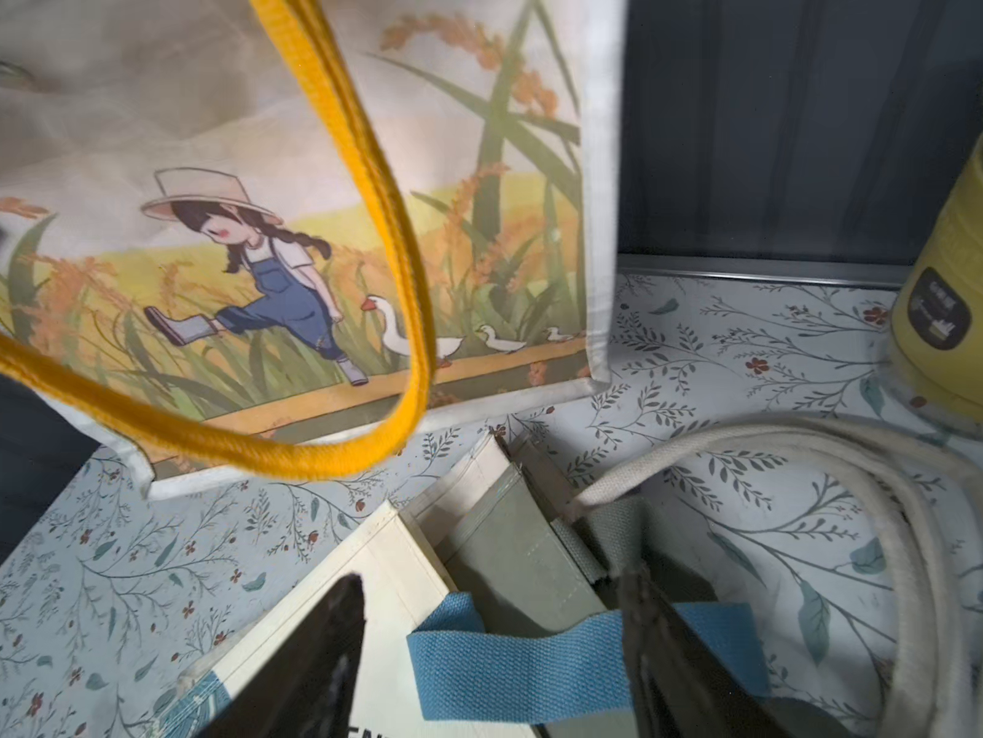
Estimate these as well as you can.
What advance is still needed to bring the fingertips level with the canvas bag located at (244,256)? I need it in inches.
Something like 5.0in.

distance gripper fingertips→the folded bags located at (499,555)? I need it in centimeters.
Estimated at 19.2cm.

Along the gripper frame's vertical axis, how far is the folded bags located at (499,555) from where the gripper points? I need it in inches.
The gripper should go 5.6in down.

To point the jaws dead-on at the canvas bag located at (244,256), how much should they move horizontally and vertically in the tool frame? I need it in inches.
Move the gripper 4.6in left and 1.7in up.

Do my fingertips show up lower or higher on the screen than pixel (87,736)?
In the image, the fingertips appear higher than pixel (87,736).

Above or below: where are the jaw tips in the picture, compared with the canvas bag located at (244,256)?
In the picture, the jaw tips are below the canvas bag located at (244,256).

